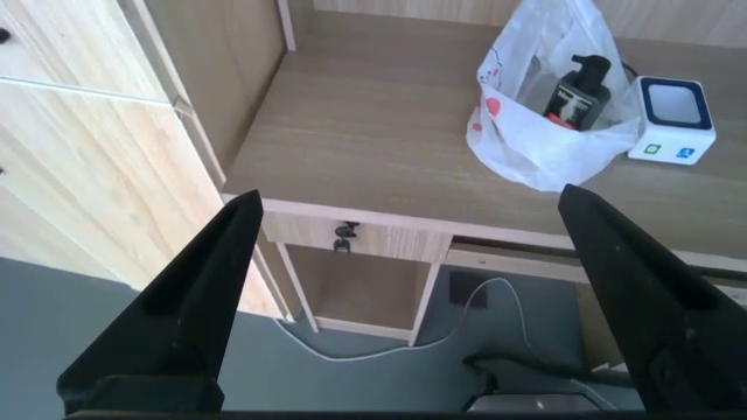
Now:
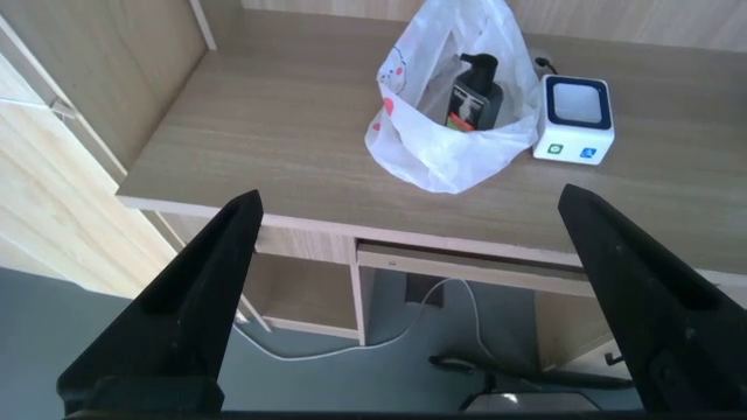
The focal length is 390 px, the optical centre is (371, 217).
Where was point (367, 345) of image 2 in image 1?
[415, 346]
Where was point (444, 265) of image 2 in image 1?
[539, 264]
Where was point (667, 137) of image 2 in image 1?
out of view
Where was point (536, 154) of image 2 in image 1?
[631, 154]
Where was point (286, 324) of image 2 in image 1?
[335, 325]
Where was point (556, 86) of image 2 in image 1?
[650, 88]
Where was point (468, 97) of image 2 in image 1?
[574, 97]
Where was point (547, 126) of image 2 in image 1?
[648, 126]
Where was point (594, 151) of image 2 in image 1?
[692, 151]
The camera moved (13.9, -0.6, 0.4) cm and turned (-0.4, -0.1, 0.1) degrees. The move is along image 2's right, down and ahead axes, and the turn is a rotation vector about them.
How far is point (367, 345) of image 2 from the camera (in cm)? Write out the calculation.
In image 1: (415, 346)
Lens distortion: small
Corrected for the turn = (415, 346) rotated by (0.4, 0.1, -0.1) degrees = (416, 343)
Shift in x = 416 - 367 = 49 px
Pixels from centre = 416 - 371 = 45 px
Depth = (focal length * move right - pixels from centre * move ahead) / shift = (390 * 13.9 - 45 * 0.4) / 49 = (5421 - 18) / 49 = 5403 / 49 = 110.3 cm
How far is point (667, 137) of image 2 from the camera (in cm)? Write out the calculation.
In image 1: out of view, so can't triangulate
Estimated depth ~ 58.7 cm
